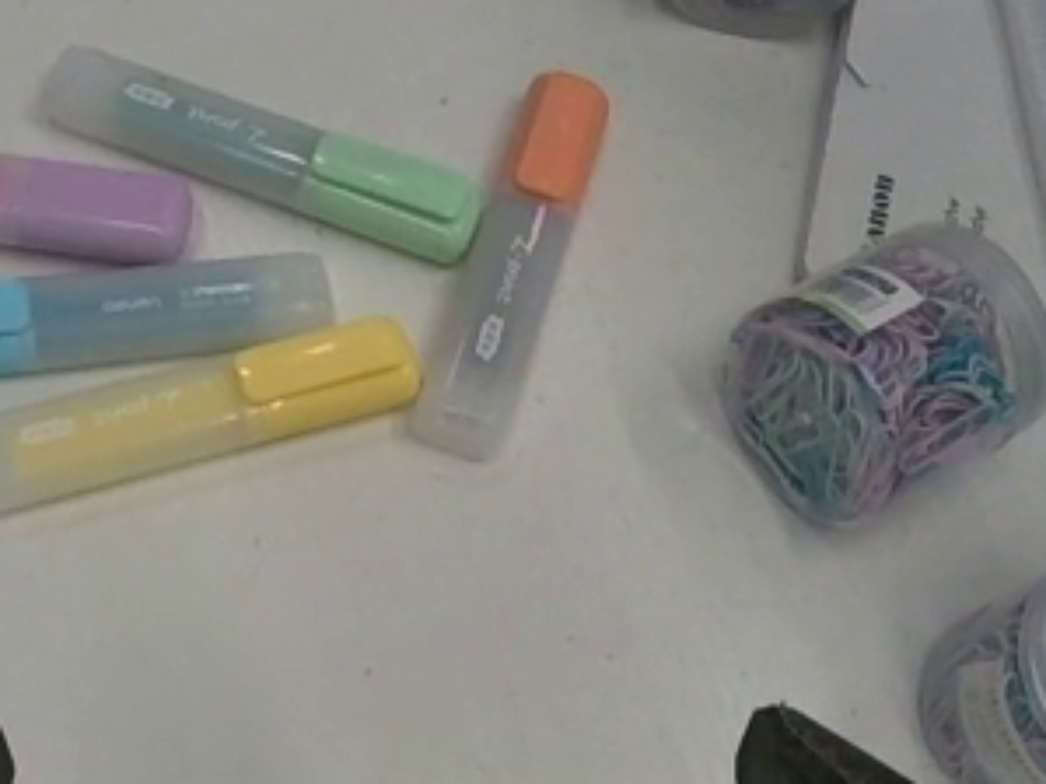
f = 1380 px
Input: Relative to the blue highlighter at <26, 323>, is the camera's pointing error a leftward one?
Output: no
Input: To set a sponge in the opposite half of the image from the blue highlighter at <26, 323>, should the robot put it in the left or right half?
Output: right
